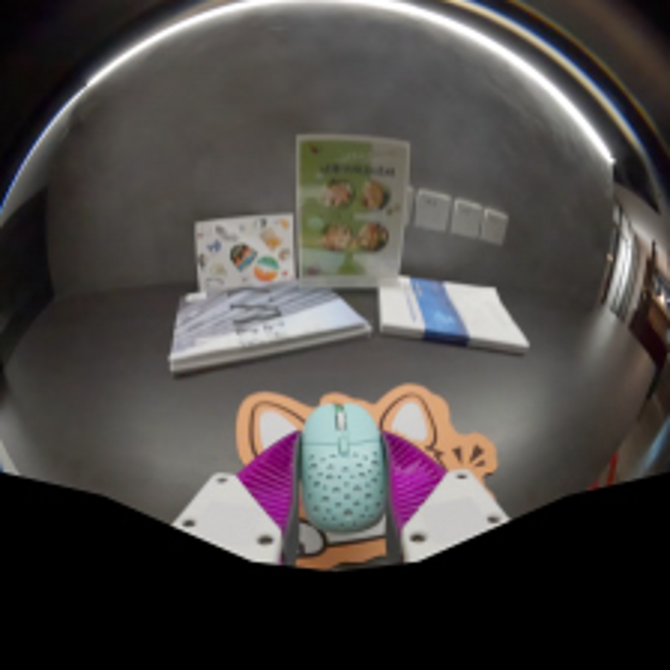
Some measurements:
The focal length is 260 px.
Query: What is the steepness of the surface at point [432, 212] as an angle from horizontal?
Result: About 89°
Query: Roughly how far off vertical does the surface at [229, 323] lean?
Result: About 89°
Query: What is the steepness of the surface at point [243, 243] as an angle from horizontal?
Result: About 73°
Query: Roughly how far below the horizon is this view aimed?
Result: About 34°
